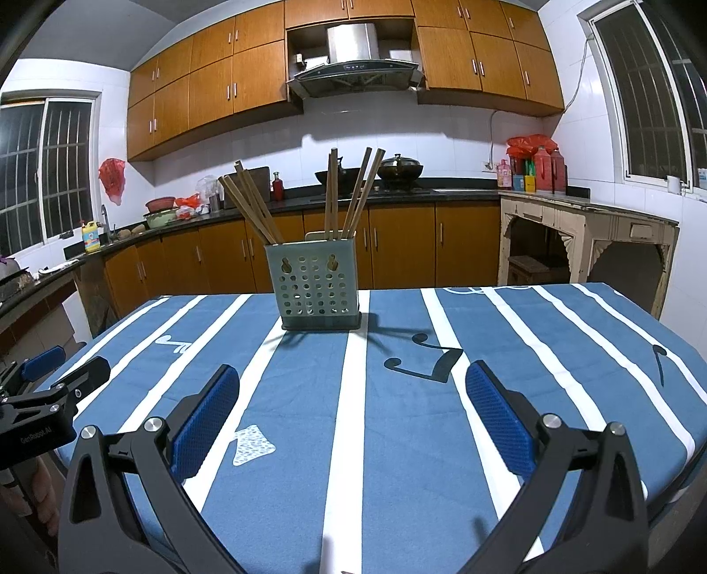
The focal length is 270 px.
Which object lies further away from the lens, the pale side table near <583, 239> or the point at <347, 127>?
The point at <347, 127> sits farther back.
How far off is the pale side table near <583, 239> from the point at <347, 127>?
Roughly 1.76 m in a straight line.
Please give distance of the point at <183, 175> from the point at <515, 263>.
About 2.69 m.
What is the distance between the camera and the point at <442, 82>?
Somewhere near 1.32 m.
